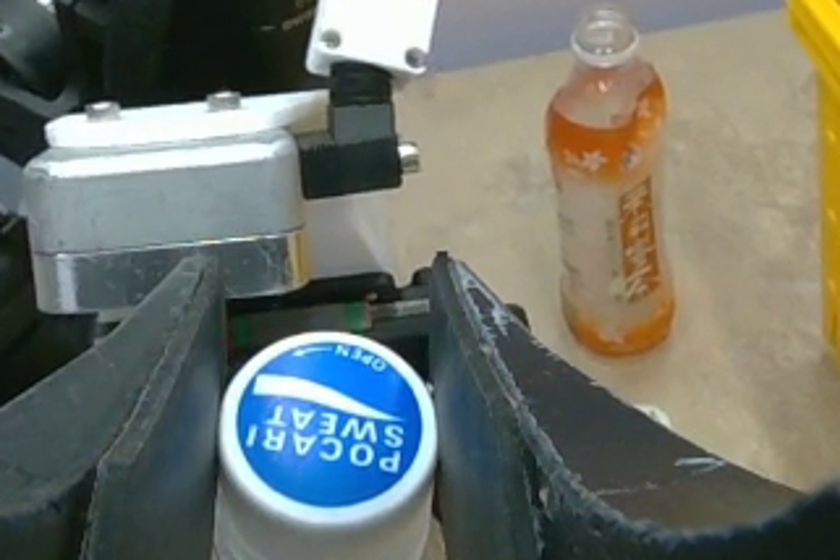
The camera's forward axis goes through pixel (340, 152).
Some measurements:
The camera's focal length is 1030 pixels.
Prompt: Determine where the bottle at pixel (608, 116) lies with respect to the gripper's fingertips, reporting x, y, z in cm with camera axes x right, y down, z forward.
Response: (12.9, -3.5, 33.9)

